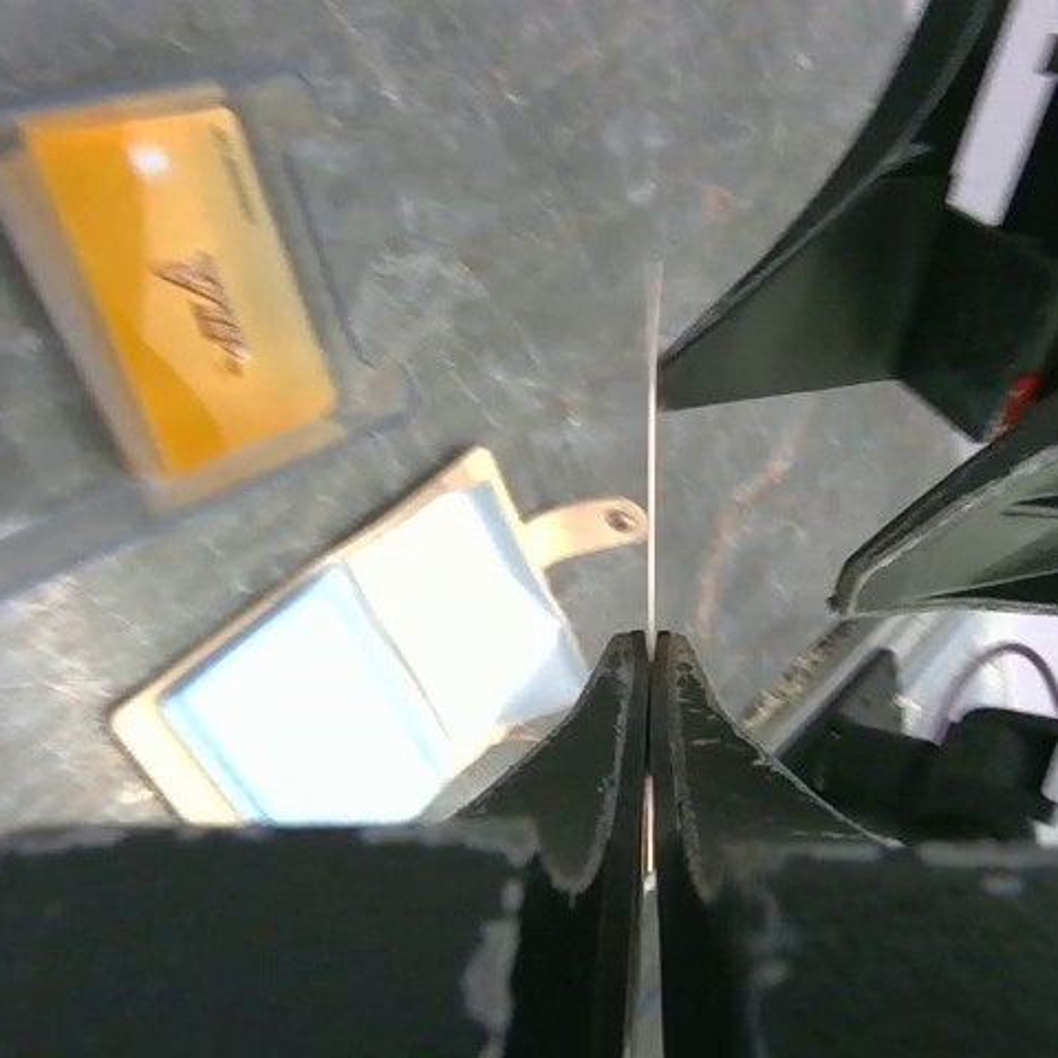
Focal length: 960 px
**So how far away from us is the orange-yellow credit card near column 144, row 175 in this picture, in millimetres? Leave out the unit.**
241

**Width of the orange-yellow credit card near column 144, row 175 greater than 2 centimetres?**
yes

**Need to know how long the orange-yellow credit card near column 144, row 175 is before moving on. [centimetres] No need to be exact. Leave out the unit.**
9

